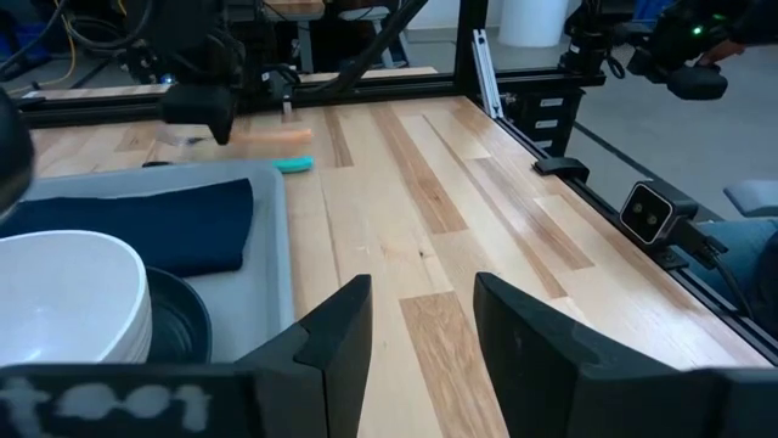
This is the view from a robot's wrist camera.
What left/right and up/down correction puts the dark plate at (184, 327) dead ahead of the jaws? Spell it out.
Left: fifteen centimetres / down: ten centimetres

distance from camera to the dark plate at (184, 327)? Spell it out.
Twenty-seven centimetres

